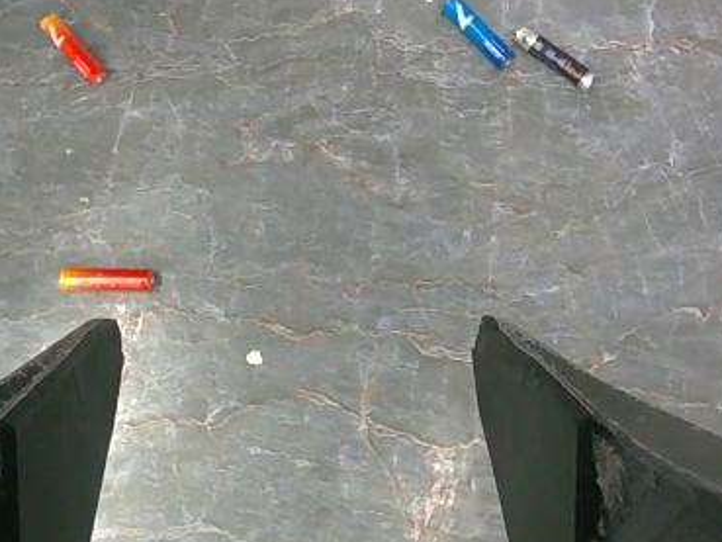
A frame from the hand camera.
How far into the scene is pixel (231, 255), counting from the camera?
0.354 m
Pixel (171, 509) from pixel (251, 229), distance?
0.130 m
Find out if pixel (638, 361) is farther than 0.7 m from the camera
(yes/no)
No
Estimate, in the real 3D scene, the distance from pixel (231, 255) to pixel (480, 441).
0.139 m
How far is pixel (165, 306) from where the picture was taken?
0.350 m
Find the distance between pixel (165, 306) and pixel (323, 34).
0.153 m
